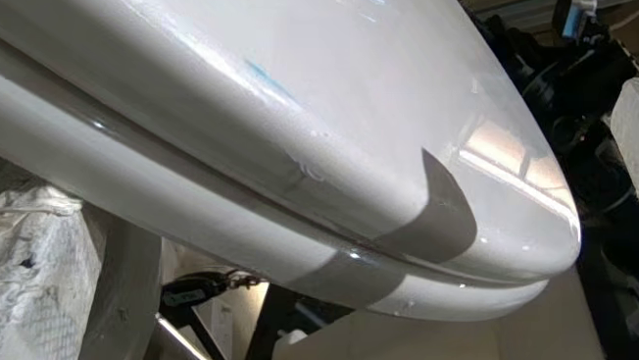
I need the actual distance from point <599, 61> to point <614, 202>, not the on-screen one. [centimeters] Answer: About 13.6cm.
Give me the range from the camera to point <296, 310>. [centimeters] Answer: About 53.2cm.
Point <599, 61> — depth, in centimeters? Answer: About 57.9cm from the camera.
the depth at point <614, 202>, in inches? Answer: Roughly 23.9in.
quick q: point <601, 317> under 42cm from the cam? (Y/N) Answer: Y
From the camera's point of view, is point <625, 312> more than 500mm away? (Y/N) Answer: N
